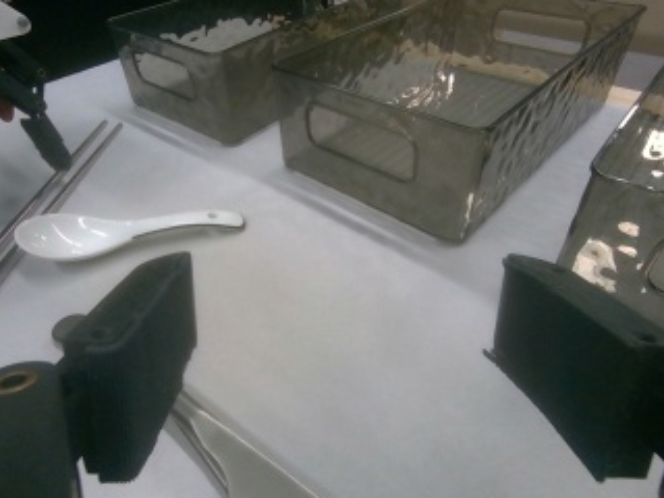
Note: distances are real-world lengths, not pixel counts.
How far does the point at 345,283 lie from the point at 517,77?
1.042ft

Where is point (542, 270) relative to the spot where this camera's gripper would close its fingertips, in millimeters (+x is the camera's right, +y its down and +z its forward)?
(40, -2, -21)

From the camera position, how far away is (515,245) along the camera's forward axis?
0.274 m

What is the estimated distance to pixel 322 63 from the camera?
1.082 feet

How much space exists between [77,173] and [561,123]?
1.185 feet

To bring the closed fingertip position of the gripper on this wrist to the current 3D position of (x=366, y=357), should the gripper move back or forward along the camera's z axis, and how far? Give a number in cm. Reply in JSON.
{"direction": "forward", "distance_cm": 10.4}

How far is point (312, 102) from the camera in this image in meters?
0.282

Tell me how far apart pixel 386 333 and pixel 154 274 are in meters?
0.161

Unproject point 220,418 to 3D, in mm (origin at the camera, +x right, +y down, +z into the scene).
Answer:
(-49, 74, 195)

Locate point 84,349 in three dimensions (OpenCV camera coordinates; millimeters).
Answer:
(-35, 14, 62)

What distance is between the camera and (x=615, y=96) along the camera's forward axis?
418 millimetres

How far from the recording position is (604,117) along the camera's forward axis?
390 mm

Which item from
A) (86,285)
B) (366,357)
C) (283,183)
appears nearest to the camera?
(366,357)

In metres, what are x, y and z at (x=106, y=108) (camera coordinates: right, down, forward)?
(-0.221, -0.138, 0.429)

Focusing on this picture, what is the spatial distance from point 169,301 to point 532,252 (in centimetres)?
24.0

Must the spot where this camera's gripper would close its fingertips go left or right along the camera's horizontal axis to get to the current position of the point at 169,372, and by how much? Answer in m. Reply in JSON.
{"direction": "left", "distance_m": 0.032}

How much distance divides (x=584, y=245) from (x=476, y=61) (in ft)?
1.041

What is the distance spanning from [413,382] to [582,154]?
0.797 ft

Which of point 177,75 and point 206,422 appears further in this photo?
point 177,75

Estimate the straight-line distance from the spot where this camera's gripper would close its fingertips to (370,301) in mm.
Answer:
134

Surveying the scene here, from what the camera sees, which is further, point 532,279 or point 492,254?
point 492,254

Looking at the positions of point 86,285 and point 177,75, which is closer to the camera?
point 86,285

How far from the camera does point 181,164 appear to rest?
350 millimetres

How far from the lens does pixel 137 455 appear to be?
0.226 feet

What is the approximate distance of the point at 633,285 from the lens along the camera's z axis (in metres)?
0.207

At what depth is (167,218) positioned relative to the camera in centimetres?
28.7

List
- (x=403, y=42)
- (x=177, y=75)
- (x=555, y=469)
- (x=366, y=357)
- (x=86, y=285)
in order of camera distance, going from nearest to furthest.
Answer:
1. (x=555, y=469)
2. (x=366, y=357)
3. (x=86, y=285)
4. (x=177, y=75)
5. (x=403, y=42)
